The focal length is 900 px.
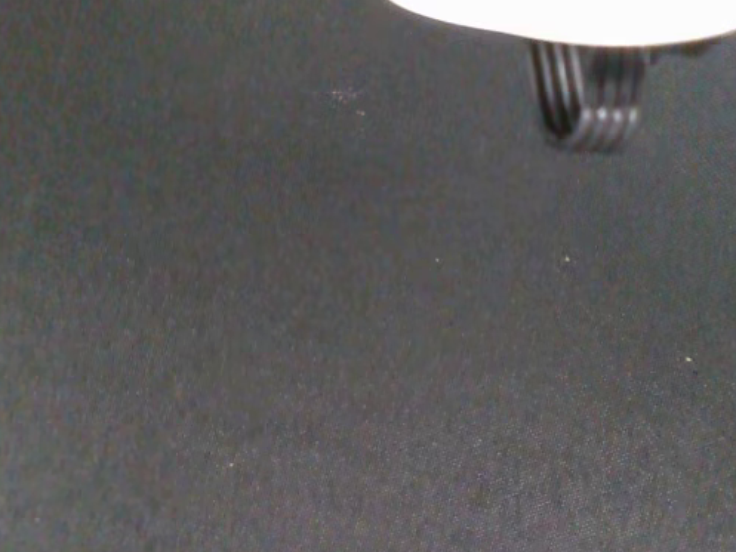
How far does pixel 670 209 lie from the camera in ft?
0.707

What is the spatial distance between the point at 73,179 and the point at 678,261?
0.147m

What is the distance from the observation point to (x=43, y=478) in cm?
22.4

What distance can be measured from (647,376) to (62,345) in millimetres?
142

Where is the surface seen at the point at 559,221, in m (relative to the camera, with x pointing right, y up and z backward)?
(0.046, 0.013, -0.217)

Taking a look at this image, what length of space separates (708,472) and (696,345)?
0.030 metres

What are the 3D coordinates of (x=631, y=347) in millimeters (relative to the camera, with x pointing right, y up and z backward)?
(63, -17, -216)

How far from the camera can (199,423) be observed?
0.222 meters

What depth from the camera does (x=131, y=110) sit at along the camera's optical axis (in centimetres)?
22.3

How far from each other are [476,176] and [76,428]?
0.380 feet

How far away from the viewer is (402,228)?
219 mm

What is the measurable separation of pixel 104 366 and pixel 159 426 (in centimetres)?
2.0

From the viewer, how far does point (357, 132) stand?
0.220 meters

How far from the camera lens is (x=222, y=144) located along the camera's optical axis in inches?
8.73

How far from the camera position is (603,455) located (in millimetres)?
216

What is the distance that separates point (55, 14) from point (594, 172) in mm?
136

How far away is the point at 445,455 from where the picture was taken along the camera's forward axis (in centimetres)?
21.8

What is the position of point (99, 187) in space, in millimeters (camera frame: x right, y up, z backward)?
(-66, 22, -223)
